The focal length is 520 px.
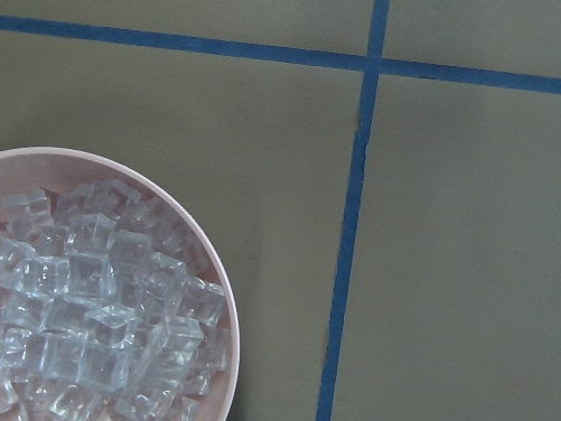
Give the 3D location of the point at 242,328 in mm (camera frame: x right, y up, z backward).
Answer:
(-26, -81, -355)

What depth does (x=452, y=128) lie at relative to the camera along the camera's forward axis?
34.5 cm

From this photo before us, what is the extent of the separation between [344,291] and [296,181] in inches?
3.20

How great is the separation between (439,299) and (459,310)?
0.050 ft

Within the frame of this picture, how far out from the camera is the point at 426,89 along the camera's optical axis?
34.6 cm

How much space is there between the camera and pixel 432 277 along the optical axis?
1.140 feet

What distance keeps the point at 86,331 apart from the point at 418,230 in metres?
0.218

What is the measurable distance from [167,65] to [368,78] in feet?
0.450

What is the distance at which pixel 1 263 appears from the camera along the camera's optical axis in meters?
0.309

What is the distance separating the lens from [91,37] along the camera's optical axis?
357mm

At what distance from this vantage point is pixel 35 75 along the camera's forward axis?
1.180 feet

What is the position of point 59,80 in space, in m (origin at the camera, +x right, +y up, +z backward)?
(-0.153, 0.090, -0.359)

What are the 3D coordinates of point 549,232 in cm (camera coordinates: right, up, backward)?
(17.8, -1.4, -34.3)

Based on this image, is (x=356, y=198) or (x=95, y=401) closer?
(x=95, y=401)

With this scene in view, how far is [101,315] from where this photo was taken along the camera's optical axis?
0.985ft

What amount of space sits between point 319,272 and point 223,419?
0.122 m

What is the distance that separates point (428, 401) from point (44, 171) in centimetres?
28.3

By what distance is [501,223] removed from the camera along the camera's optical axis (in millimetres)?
344

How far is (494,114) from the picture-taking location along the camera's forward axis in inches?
13.52

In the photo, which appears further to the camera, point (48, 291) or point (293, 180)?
point (293, 180)

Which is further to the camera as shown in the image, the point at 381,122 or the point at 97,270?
the point at 381,122
